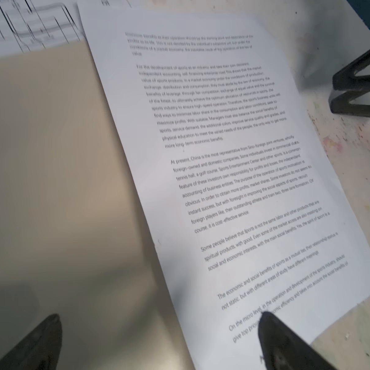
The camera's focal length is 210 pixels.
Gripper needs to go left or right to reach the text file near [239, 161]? Right
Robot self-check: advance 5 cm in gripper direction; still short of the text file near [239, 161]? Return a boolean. True
